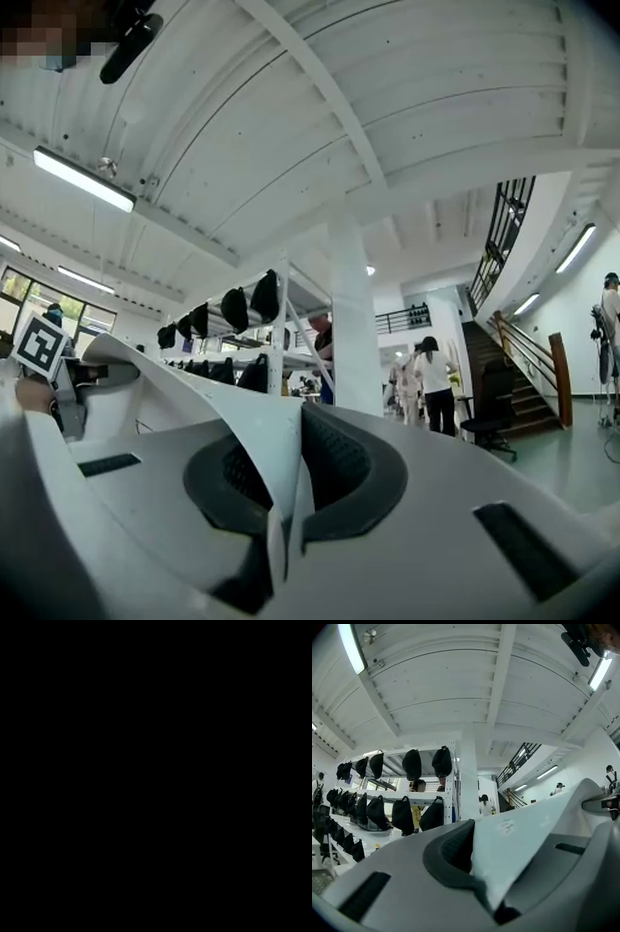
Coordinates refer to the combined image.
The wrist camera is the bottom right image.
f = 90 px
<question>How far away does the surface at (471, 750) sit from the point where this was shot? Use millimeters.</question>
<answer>The camera is 1335 millimeters from the surface at (471, 750).</answer>
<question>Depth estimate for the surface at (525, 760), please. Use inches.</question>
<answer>141.7 inches.</answer>
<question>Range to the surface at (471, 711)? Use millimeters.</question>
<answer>The depth is 1344 millimeters.</answer>
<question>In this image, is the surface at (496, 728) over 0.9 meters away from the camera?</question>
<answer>yes</answer>
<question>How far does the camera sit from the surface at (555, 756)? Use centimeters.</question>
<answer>Somewhere near 225.6 centimeters.</answer>
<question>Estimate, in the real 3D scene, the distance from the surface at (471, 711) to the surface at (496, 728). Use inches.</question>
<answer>Somewhere around 21.6 inches.</answer>
